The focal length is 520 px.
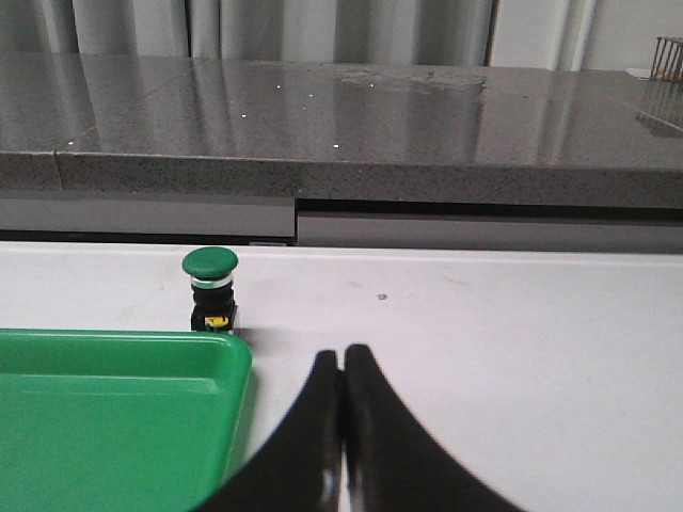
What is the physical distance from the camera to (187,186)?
51.8cm

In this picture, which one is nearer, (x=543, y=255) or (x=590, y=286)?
(x=590, y=286)

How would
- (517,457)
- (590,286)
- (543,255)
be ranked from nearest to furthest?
(517,457) → (590,286) → (543,255)

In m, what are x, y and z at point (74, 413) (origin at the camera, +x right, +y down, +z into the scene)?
(-0.171, 0.110, 0.344)

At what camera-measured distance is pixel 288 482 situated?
0.07m

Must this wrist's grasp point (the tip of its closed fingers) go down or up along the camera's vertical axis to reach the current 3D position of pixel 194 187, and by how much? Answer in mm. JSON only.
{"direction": "up", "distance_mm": 88}

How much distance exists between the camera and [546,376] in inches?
15.39

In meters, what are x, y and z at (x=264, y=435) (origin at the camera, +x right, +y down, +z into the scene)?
(-0.046, 0.120, 0.331)

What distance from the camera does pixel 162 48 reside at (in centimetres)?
105.3

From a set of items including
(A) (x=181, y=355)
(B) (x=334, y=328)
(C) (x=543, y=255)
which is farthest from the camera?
(C) (x=543, y=255)

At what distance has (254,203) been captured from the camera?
1.778 feet

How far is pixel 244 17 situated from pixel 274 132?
0.56m

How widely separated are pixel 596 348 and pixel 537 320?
0.05 metres

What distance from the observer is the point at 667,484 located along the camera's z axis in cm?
31.0

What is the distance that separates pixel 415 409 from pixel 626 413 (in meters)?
0.14

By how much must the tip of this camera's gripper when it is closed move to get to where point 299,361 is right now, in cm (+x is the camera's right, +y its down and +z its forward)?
(-3.2, 5.6, 27.9)

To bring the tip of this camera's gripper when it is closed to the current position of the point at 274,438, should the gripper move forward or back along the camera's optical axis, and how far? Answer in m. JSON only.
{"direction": "back", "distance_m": 0.038}

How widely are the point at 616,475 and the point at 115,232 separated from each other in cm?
49.3

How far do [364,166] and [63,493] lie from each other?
1.152 ft

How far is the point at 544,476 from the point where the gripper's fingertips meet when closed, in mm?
252

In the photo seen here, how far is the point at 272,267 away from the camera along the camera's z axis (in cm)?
51.9

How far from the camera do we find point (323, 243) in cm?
56.9

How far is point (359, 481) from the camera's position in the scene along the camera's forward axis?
0.244 ft

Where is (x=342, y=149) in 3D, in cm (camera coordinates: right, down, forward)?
(0.4, -9.8, 54.6)

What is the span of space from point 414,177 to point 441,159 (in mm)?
37

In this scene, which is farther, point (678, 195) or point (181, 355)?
point (678, 195)

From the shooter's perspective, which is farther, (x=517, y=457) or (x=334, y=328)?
(x=334, y=328)
